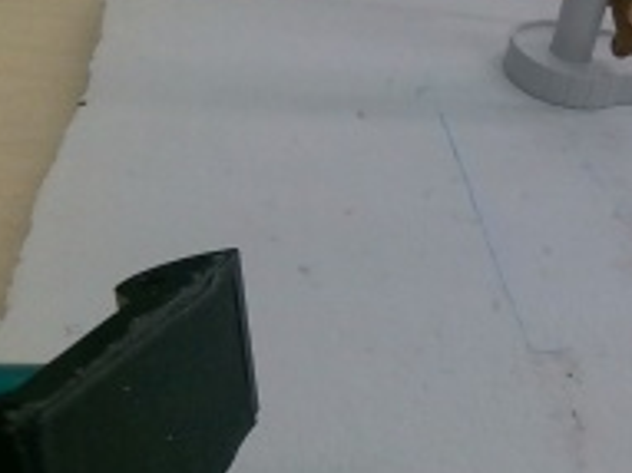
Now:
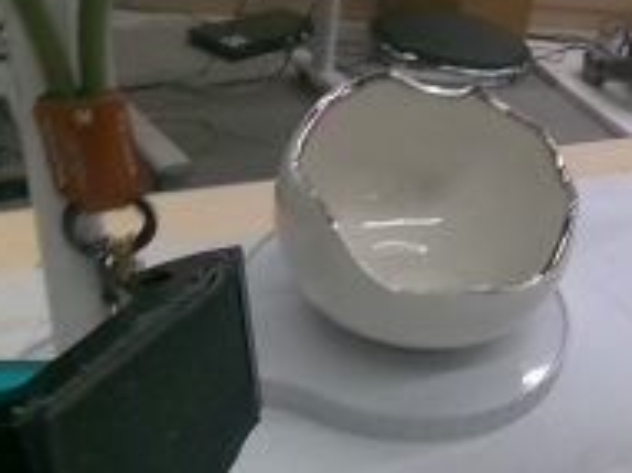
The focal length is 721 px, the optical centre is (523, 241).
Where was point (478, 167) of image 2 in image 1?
out of view
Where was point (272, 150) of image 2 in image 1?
hidden
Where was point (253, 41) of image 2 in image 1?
out of view
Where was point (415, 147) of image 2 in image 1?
out of view
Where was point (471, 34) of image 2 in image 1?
out of view
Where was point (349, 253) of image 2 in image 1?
out of view
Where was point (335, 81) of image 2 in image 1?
out of view
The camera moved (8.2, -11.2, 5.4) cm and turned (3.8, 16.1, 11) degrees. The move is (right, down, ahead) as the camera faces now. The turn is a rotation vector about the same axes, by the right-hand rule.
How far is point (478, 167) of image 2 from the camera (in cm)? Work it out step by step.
Same point in image 1: out of view, so can't triangulate
Depth: about 36.9 cm
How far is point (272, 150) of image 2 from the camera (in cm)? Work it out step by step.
Same point in image 1: hidden, so can't triangulate
Depth: about 176.0 cm
